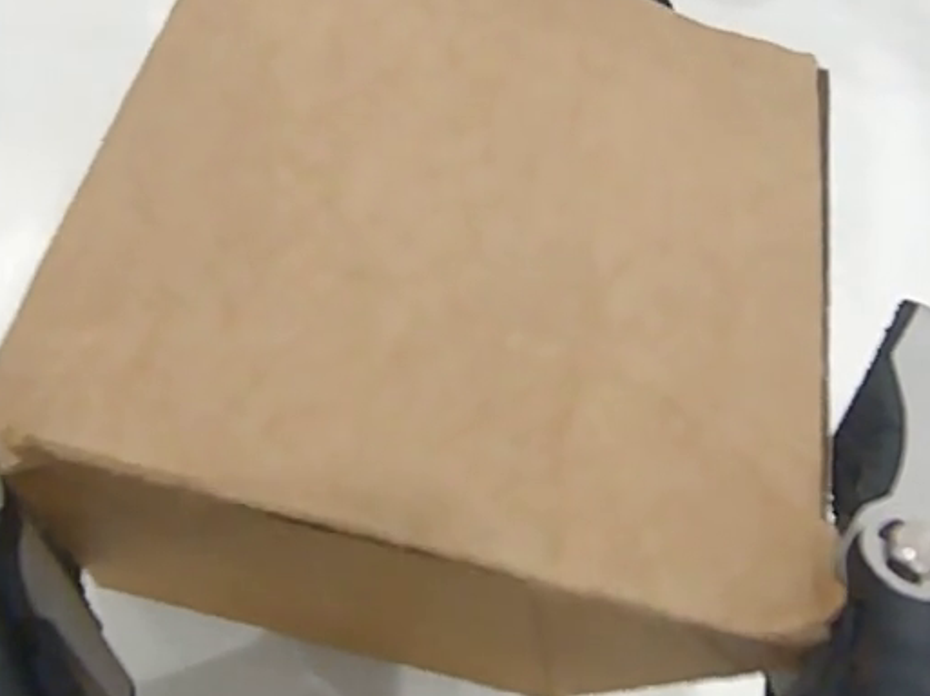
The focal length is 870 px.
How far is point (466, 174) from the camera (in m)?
0.099
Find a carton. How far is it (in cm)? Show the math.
Position in the image: (445, 281)
Edges: (80, 184), (827, 457)
Apparent size = sqrt((827 - 80)^2 + (457 - 184)^2) = 795 px
Physical size ≈ 8.3 cm
Distance = focal length * physical size / apparent size = 870 * 8.3 / 795 = 9.1 cm
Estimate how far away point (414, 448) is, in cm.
8.0
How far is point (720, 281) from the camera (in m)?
0.100
